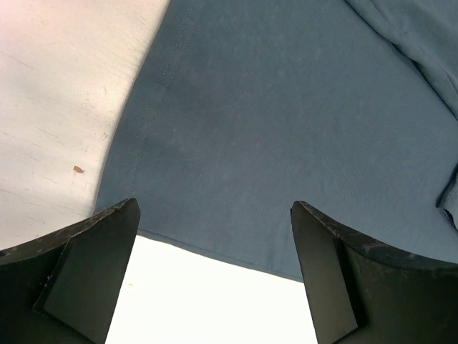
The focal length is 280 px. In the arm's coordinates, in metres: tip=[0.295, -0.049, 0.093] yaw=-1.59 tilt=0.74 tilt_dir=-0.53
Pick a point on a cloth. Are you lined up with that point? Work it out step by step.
Cloth: at (266, 104)
Going straight down, the gripper lands at: (176, 172)
Offset right in the image ≈ 0.075 m
Offset up in the image ≈ 0.050 m
Image right, in the arm's axes = (cos(yaw), sin(yaw)) = (cos(-1.59), sin(-1.59)) = (-0.019, -1.000)
Image up, in the arm's axes = (-sin(yaw), cos(yaw)) = (1.000, -0.019)
Move = offset right × image right + offset up × image up = 0.075 × (-0.019, -1.000) + 0.050 × (1.000, -0.019) = (0.049, -0.076) m
New position = tip + move = (0.295, -0.049) + (0.049, -0.076) = (0.344, -0.125) m
Length of the move = √(0.049² + (-0.076)²) = 0.090 m
Lined up (within 0.02 m)? 0.090 ≥ 0.02, so no
